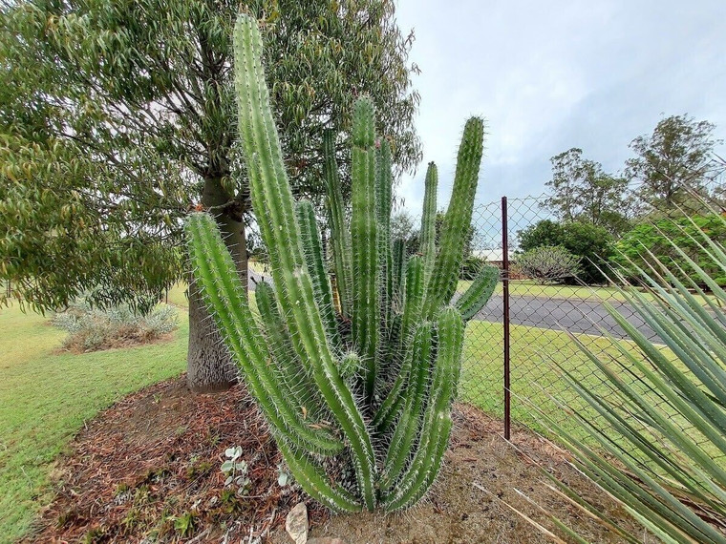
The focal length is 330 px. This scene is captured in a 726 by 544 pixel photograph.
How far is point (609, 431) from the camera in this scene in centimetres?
267

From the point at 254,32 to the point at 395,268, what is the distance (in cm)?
171

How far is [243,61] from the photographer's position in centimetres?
156

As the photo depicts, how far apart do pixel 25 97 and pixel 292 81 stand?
185 cm

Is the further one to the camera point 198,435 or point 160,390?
point 160,390

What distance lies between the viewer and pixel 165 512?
6.85 ft

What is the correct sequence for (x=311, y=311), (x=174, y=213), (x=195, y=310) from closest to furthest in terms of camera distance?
(x=311, y=311)
(x=174, y=213)
(x=195, y=310)

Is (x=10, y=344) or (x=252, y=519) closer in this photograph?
(x=252, y=519)

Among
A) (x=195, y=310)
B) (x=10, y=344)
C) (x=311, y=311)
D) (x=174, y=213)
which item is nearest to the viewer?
(x=311, y=311)

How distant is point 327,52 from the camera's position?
100 inches

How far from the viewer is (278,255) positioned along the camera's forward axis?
1.57 metres

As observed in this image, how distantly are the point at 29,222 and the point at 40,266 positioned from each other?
0.32 metres

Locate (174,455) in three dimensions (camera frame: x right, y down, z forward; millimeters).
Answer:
(-1464, 1427, 2523)

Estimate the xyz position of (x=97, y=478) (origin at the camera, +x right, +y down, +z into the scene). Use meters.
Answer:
(-2.03, 1.58, 2.49)

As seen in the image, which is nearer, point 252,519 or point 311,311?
point 311,311

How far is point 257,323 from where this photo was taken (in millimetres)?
1908

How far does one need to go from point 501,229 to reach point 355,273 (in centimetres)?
143

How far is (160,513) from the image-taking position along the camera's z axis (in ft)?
6.88

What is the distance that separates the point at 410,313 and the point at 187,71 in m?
2.49

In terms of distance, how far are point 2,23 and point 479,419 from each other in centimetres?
482

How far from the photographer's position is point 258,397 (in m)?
1.60

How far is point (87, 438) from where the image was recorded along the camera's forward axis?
9.99ft

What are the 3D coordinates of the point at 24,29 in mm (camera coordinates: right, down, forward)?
(-2221, -1594, 2133)
